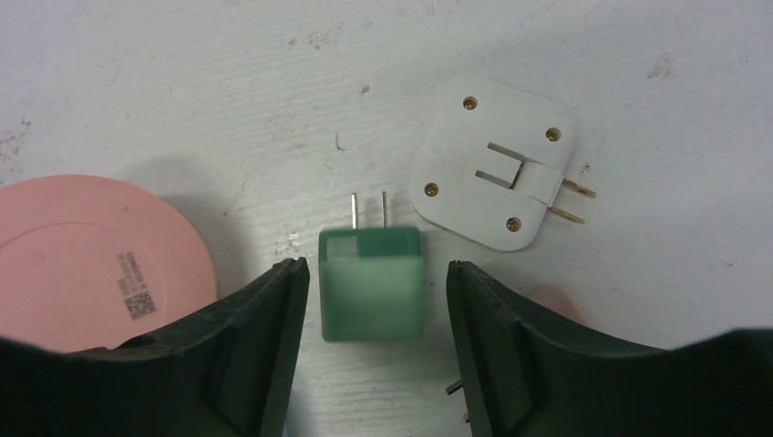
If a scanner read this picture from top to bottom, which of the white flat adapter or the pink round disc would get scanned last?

The pink round disc

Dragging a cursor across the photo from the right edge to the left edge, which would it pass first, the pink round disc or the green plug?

The green plug

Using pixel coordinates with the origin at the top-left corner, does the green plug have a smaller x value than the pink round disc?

No

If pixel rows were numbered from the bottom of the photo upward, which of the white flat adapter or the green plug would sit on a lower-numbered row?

The green plug

